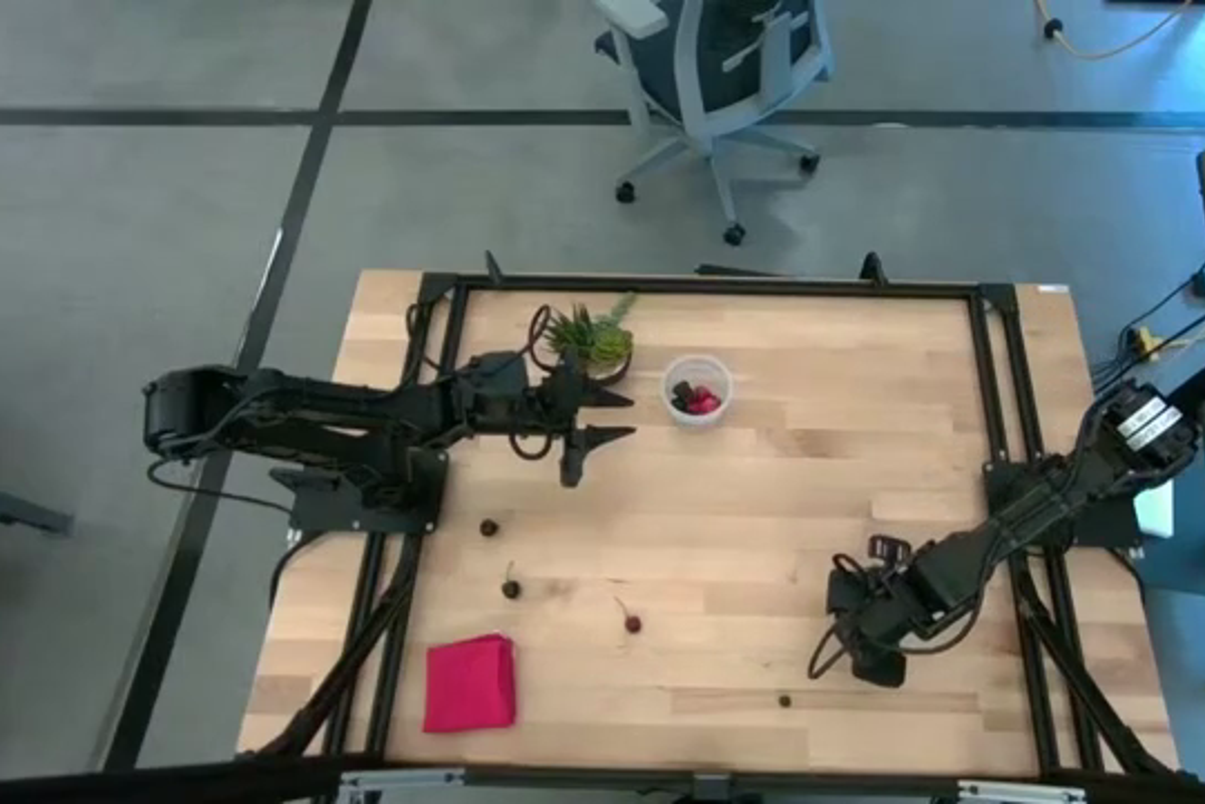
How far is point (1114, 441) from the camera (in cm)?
70.4
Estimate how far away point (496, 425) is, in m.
0.872
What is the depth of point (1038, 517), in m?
0.686
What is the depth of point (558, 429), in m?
0.899
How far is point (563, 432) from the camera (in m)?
0.903
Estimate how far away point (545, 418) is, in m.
0.874
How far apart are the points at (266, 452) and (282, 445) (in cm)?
2.0
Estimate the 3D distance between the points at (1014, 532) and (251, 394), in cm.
77.2
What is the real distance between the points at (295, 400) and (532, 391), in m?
0.260
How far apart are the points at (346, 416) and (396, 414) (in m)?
0.053
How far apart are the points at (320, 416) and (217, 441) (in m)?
0.094
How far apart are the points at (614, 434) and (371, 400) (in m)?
0.289
